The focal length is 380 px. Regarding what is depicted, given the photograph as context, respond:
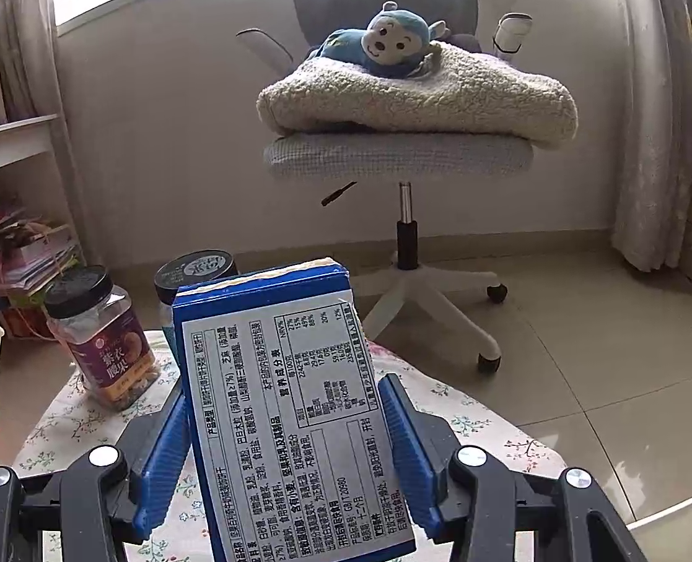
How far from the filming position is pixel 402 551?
87mm

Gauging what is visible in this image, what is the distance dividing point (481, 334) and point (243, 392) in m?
0.75

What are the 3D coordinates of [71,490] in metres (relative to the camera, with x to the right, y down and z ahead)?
(-0.054, 0.043, 0.054)

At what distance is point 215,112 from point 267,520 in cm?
122.8

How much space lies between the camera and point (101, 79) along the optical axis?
974mm

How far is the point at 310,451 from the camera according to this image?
9.7 centimetres

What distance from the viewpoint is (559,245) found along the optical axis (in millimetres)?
1294

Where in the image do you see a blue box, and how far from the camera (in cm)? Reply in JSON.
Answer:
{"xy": [291, 429], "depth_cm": 9.9}

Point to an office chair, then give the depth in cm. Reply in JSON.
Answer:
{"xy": [402, 151], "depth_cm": 56.4}

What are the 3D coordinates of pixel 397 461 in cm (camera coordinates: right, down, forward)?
(1.5, 4.9, 9.6)

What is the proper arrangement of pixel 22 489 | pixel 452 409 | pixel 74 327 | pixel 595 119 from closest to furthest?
pixel 22 489
pixel 74 327
pixel 452 409
pixel 595 119

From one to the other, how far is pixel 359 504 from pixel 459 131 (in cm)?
57.2

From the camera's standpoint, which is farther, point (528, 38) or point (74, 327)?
point (528, 38)

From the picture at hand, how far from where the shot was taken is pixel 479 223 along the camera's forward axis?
4.219 feet

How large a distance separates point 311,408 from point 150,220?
133.4cm

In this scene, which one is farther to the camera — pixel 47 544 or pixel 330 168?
pixel 330 168

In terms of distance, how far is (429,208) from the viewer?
126.2 centimetres

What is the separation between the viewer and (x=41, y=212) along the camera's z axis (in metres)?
1.05

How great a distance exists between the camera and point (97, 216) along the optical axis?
117.4 centimetres
